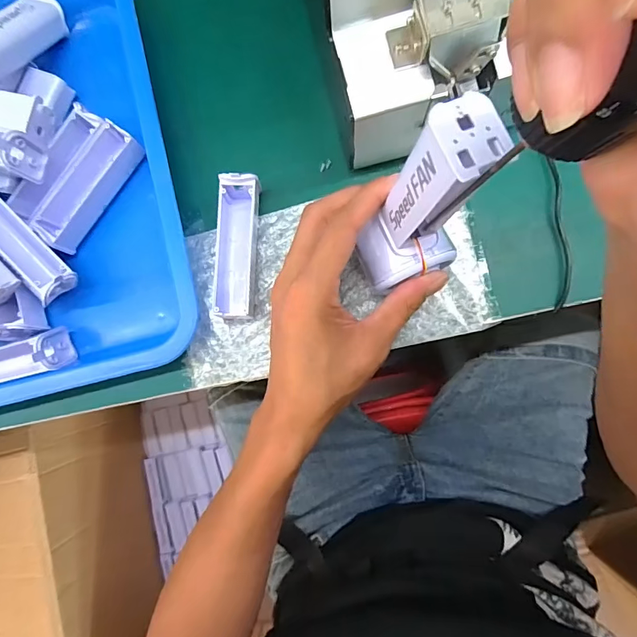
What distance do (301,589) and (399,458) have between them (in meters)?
0.162

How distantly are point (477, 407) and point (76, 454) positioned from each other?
2.163 feet

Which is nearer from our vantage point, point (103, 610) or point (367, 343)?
point (367, 343)

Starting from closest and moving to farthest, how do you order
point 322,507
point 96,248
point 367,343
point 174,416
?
1. point 367,343
2. point 96,248
3. point 322,507
4. point 174,416

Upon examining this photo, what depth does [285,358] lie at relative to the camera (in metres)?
0.254

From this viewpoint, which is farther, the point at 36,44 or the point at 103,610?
the point at 103,610

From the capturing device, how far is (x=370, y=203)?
23.9cm

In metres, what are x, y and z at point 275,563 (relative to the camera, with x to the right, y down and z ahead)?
(-0.050, 0.282, 0.492)

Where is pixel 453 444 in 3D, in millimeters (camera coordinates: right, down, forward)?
(151, 140, 484)

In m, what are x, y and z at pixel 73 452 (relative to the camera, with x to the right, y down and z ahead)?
(-0.425, 0.232, 0.718)

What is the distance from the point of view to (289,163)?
342mm

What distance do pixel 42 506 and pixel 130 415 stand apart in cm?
25.5

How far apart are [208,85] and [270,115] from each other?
0.187 feet

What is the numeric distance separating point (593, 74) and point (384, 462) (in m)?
0.432

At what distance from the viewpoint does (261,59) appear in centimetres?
33.8

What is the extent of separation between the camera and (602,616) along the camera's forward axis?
0.622 metres

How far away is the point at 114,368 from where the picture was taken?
0.291 meters

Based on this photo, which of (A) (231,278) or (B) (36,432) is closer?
(A) (231,278)

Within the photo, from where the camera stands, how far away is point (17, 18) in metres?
0.304

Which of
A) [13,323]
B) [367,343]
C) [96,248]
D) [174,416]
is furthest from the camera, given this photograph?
[174,416]

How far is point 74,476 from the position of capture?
0.714 m

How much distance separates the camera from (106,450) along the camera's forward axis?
2.604 feet

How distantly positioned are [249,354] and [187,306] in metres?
0.059
